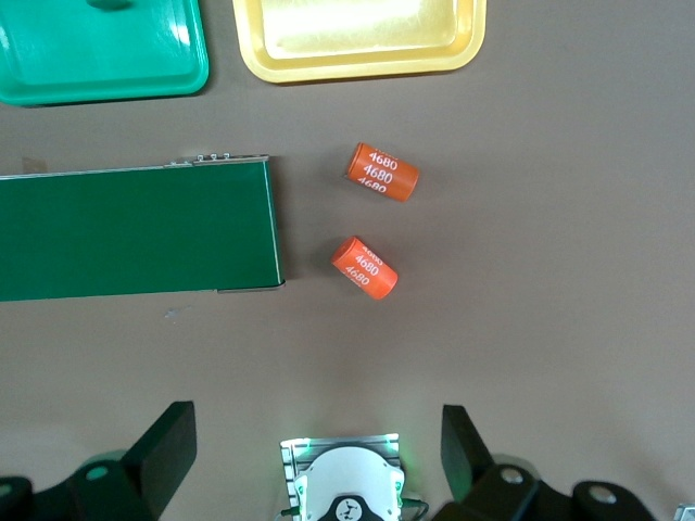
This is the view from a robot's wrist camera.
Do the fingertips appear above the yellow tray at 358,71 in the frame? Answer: nope
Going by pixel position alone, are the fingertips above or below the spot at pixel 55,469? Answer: above
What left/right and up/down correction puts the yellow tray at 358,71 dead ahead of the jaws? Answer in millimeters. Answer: right by 24, up by 236
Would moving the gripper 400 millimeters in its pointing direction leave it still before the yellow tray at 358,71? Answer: nope
